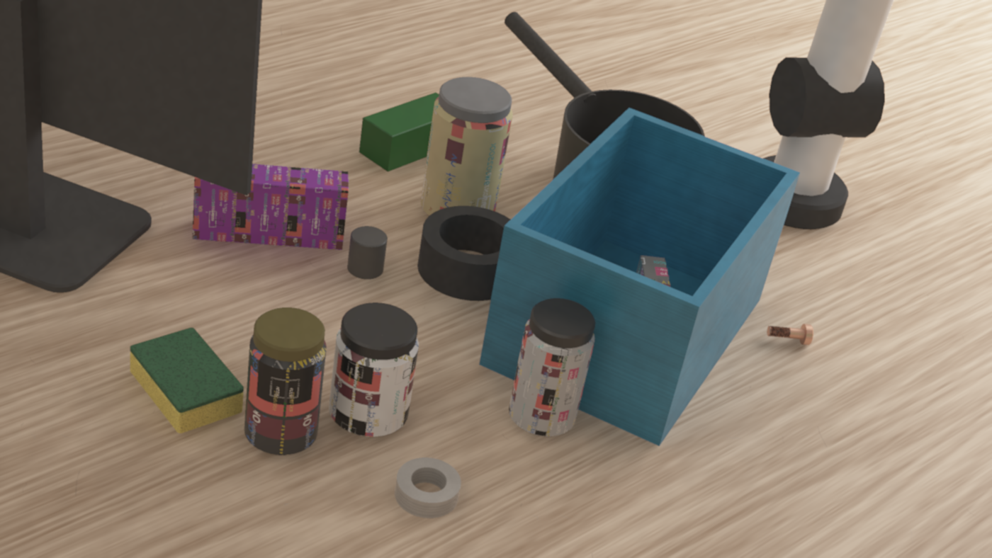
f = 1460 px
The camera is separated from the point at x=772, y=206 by 1.5 metres.
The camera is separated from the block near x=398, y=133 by 1.7 metres.
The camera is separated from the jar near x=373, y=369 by 1.3 metres.
